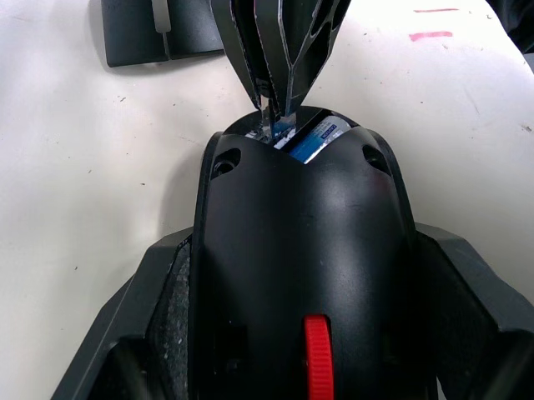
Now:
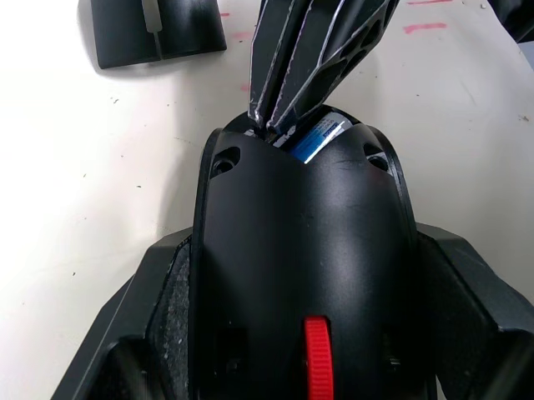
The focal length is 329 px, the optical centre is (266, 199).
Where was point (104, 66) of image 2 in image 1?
[113, 64]
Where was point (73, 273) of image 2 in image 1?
[76, 268]
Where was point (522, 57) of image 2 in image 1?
[527, 68]
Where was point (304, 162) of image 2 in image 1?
moved
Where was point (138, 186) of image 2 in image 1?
[142, 183]
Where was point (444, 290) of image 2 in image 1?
on the gripper
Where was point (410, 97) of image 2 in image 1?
[413, 104]
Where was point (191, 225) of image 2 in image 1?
[191, 225]
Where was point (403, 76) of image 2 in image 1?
[407, 83]
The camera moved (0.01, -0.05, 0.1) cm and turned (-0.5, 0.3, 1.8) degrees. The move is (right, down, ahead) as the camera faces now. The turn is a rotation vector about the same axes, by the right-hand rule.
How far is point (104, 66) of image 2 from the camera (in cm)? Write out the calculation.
Same point in image 1: (113, 64)
Lens distortion: small
With the camera's turn undone = (113, 64) rotated by (0.5, -0.3, -1.8) degrees = (106, 65)
Disparity in x = 106 - 104 = 2 px, too small to triangulate
Estimated depth ≈ 13.7 cm
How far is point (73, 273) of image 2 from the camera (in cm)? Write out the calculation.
Same point in image 1: (76, 268)
Lens distortion: small
With the camera's turn undone = (76, 268) rotated by (0.5, -0.3, -1.8) degrees = (76, 271)
Disparity in x = 76 - 73 = 3 px, too small to triangulate
Estimated depth ≈ 9.8 cm
